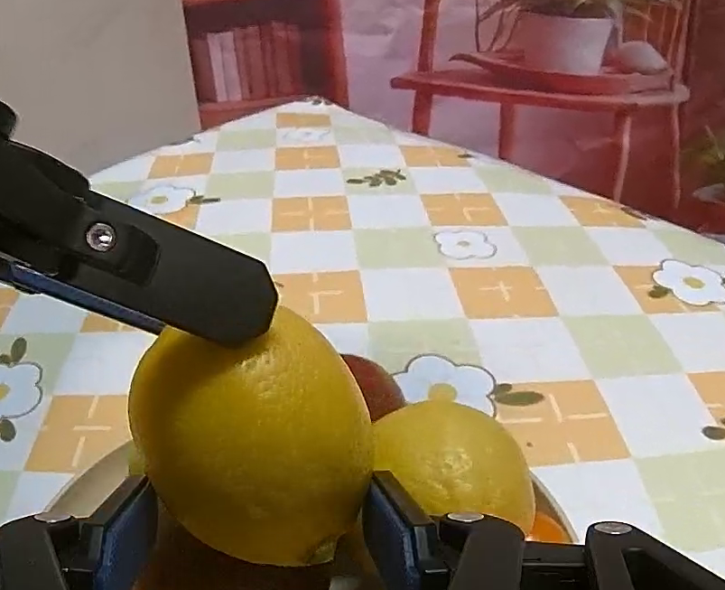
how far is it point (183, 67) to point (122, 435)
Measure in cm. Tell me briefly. From point (183, 67) to point (122, 435) it is 101.8 cm.
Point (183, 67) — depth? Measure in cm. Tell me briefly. The camera is separated from point (183, 67) by 116.6 cm.
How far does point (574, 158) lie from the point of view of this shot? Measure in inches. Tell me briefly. Point (574, 158) appears at a camera distance of 38.7 in.
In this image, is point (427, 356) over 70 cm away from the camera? No.
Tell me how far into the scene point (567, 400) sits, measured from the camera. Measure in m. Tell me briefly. The estimated depth of point (567, 400) from the camera is 0.317 m.
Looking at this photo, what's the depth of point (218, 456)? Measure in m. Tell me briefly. Relative to the camera, point (218, 456) sits at a depth of 0.117 m.
